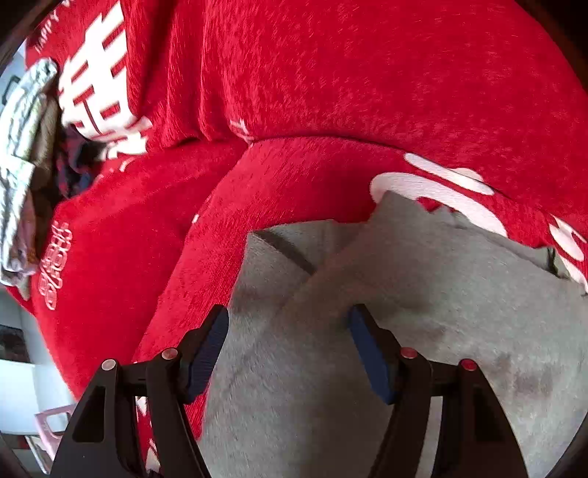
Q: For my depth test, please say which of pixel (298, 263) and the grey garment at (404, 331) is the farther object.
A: pixel (298, 263)
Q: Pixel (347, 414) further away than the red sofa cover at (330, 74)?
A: no
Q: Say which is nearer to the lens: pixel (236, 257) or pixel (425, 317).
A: I'd say pixel (425, 317).
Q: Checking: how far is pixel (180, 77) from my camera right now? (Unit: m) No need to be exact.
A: Maybe 0.16 m.
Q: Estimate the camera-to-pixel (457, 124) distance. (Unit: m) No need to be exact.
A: 0.11 m, roughly.
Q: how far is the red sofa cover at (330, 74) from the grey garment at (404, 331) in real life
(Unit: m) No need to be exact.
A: Just about 0.17 m.
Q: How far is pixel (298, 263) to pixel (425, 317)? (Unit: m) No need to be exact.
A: Just about 0.09 m.
